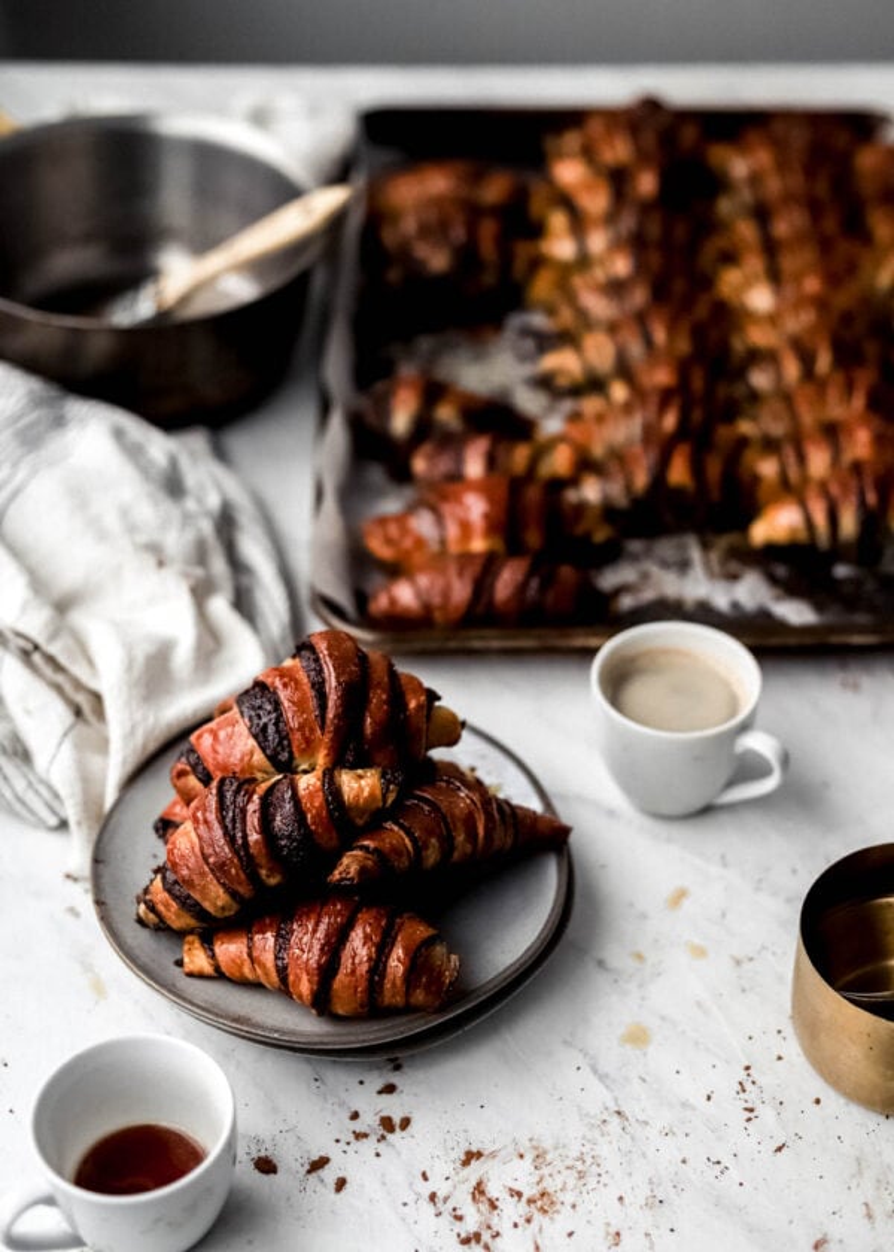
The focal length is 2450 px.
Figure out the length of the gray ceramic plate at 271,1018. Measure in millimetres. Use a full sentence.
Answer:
Taking its longest dimension, the gray ceramic plate at 271,1018 measures about 190 mm.
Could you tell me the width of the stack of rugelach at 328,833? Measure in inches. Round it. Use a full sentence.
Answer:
The real-world width of the stack of rugelach at 328,833 is close to 6 in.
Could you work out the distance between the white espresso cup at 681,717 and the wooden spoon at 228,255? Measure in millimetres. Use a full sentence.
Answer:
The vector from the white espresso cup at 681,717 to the wooden spoon at 228,255 has a length of 407 mm.
